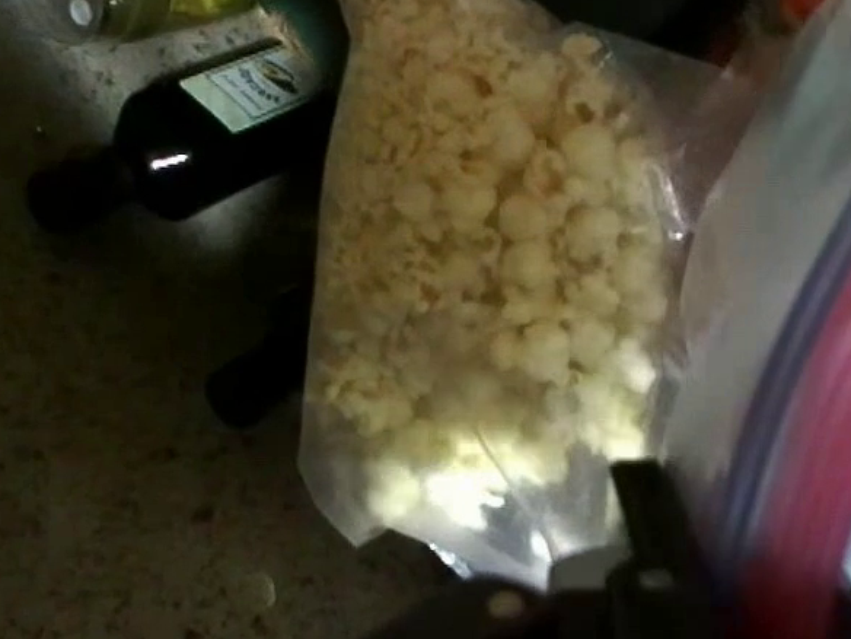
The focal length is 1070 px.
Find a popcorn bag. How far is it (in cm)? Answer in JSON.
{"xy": [502, 228], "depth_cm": 29.3}
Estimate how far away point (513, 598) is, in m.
0.12
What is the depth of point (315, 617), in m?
0.53
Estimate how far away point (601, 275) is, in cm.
29.3
